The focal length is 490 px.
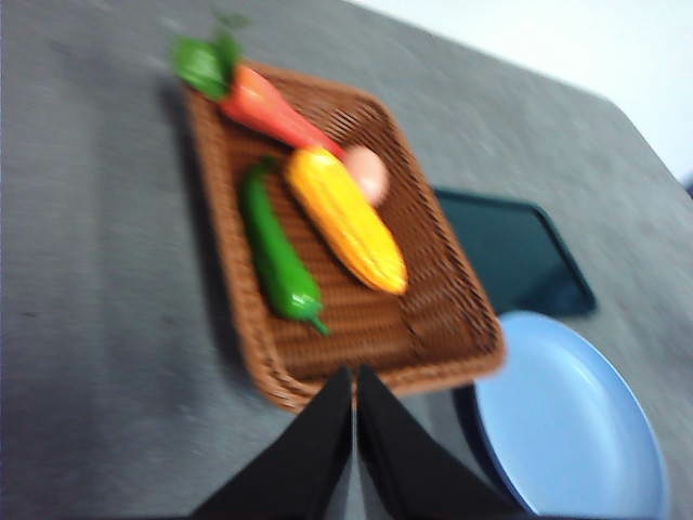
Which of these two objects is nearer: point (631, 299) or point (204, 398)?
point (204, 398)

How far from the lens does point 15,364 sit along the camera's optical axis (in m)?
0.262

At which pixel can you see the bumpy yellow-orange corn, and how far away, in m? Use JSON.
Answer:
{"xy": [344, 218], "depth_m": 0.369}

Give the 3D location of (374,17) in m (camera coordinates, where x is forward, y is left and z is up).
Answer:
(0.741, -0.029, 0.364)

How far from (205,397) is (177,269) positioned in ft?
0.304

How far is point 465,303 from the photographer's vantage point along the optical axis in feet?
1.243

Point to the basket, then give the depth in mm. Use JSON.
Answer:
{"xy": [324, 348], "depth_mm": 349}

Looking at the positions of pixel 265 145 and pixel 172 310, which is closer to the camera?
pixel 172 310

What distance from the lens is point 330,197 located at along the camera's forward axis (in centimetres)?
37.4

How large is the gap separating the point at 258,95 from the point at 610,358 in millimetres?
439

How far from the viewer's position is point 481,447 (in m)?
0.373

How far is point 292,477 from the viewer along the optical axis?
0.244ft

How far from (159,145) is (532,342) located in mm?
371

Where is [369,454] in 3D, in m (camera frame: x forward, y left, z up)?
(0.098, -0.003, -0.038)

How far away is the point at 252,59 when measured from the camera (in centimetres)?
52.7

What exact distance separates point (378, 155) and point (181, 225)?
0.194m

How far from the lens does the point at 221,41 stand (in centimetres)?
35.8

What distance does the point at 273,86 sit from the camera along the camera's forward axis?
0.411m

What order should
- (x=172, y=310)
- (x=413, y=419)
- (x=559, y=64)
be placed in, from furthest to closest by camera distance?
1. (x=559, y=64)
2. (x=172, y=310)
3. (x=413, y=419)
